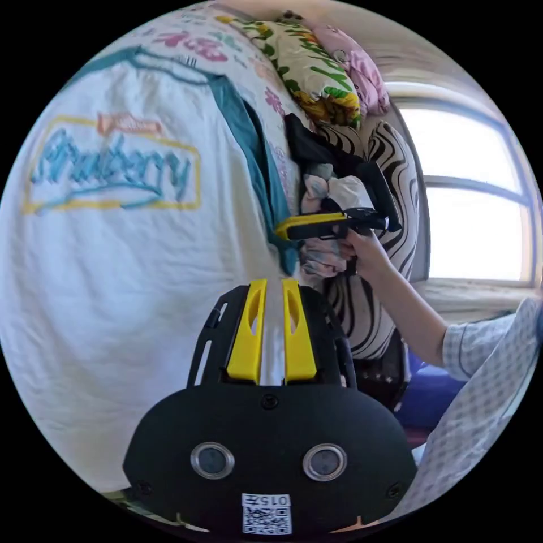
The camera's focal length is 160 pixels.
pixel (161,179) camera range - 0.125 m
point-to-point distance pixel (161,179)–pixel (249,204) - 0.132 m
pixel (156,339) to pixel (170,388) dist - 0.069 m
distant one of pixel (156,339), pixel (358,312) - pixel (358,312)
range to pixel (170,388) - 0.138 m
